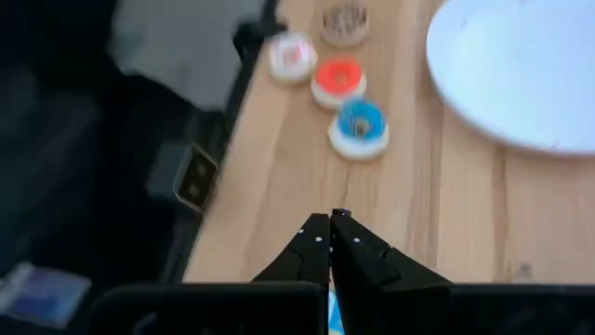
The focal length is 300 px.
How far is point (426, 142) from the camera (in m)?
0.25
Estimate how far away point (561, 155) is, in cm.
22.5
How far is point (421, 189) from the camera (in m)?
0.23
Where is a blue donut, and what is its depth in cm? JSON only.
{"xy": [358, 111], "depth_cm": 25.2}
